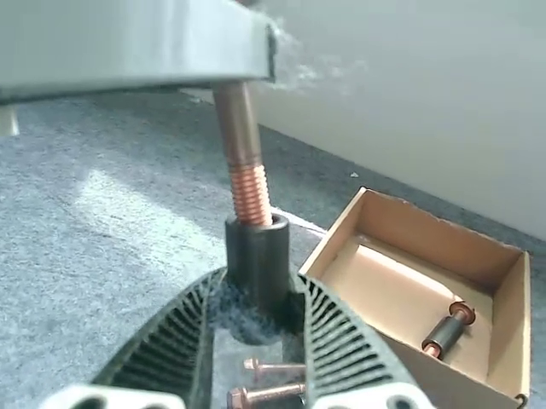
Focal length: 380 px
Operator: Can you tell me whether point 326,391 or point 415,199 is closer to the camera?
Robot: point 326,391
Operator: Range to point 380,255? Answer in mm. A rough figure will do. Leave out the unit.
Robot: 372
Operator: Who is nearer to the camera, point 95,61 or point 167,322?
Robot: point 95,61
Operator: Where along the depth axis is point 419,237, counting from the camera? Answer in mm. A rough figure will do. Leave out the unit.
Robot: 368
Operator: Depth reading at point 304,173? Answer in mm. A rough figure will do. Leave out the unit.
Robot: 481
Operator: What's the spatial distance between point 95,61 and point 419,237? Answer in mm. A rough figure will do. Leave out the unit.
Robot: 354
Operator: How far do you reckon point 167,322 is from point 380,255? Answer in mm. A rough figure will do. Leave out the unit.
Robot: 304
